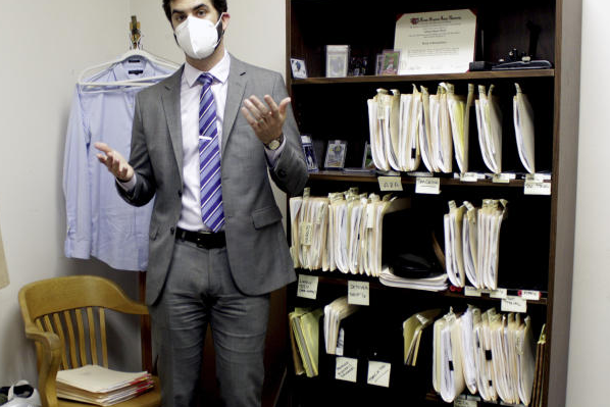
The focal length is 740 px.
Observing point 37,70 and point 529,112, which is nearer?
point 529,112

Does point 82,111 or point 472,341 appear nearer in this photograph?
point 472,341

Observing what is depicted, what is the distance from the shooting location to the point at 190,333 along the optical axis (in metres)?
2.39

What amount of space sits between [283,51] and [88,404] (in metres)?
1.56

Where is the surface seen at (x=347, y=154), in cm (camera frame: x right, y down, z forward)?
(16, -18, 284)

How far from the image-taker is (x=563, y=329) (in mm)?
2437

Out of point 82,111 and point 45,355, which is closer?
point 45,355

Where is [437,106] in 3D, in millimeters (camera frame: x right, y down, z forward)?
(414, -303, 2375)

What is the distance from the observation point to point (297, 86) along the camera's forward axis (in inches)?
104

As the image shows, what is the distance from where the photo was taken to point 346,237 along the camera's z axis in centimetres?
253

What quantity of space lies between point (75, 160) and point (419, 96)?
1347 mm

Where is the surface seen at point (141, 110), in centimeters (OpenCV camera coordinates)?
(-55, -31, 245)

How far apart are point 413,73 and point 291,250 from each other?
0.73 m

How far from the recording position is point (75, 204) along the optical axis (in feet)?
9.37

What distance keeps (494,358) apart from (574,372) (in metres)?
0.44

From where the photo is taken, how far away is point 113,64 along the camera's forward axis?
3.00 m

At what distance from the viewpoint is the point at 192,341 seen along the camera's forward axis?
2406 millimetres

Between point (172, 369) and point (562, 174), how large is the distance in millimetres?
1372

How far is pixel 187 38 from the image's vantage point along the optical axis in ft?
7.43

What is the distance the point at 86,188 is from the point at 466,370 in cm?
157

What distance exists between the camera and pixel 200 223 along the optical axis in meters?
2.35
